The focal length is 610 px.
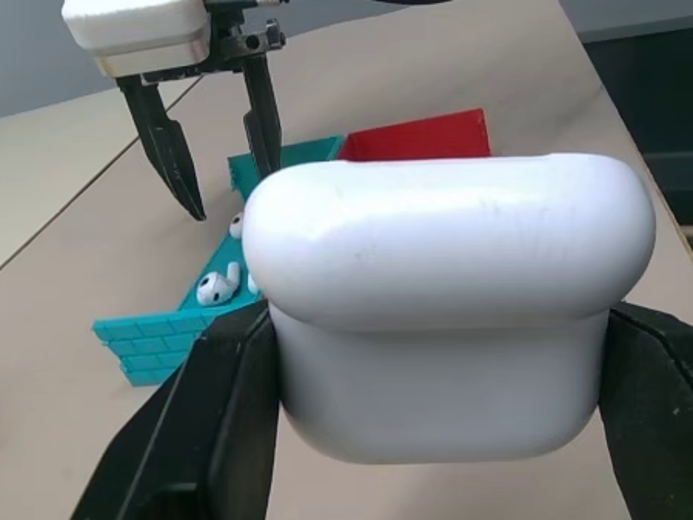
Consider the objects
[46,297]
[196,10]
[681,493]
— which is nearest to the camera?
[681,493]

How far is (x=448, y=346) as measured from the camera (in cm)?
8.2

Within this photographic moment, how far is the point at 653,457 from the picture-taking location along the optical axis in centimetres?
7.3

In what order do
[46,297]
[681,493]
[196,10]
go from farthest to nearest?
[46,297] → [196,10] → [681,493]

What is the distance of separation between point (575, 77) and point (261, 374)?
36.8 cm

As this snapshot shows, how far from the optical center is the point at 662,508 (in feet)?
0.231

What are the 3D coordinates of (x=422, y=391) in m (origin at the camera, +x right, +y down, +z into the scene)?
(0.011, 0.019, 0.085)

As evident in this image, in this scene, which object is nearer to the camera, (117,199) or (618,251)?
(618,251)

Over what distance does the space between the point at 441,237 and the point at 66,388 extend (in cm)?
23.1

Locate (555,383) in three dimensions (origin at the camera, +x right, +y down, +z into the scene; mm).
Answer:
(29, 18, 83)

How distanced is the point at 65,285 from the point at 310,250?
31.0 cm

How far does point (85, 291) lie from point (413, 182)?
29.3 cm

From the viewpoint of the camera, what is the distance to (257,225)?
0.244 feet

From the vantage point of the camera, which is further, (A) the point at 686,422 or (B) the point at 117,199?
(B) the point at 117,199

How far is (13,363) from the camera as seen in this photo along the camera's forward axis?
286 mm

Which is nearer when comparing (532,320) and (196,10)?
(532,320)

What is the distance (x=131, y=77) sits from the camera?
0.250 meters

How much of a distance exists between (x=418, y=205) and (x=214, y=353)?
1.26 inches

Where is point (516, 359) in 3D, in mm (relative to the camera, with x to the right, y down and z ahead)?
(23, 14, 82)

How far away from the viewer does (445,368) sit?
0.273 feet

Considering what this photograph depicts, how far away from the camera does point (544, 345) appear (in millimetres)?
81

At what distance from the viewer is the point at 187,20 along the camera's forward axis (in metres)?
0.214

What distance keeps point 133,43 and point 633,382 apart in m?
0.199
